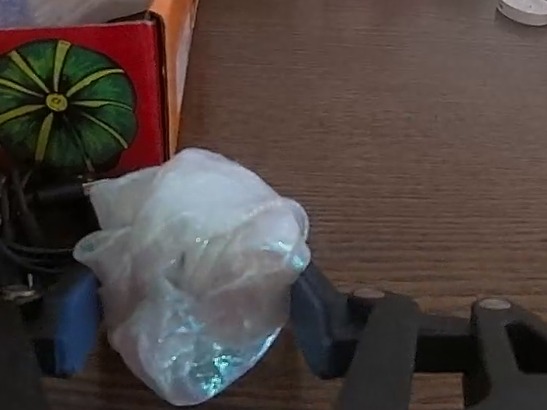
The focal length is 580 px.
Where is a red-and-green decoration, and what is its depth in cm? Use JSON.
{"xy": [58, 104], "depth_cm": 20.0}
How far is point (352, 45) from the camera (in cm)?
31.6
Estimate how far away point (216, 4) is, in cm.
36.7
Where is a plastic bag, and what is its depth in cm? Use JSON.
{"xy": [195, 254], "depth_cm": 11.7}
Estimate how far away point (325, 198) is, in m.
0.218
